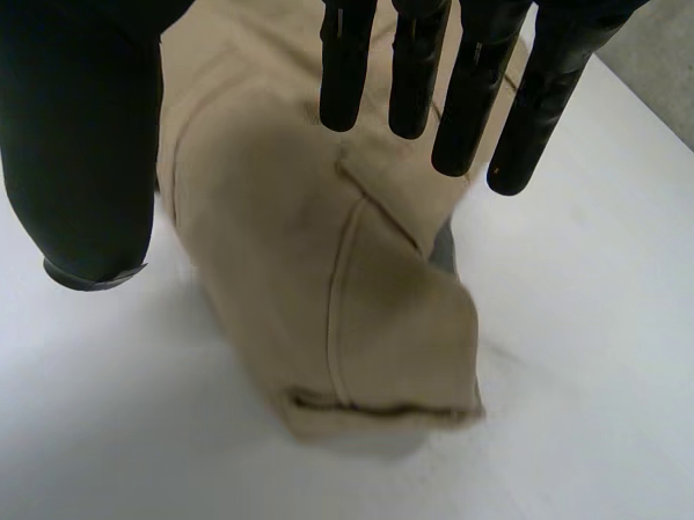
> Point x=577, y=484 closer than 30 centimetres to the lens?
yes
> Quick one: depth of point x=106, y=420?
13.3 centimetres
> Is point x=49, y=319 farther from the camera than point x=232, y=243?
no
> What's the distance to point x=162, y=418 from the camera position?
14.1 centimetres
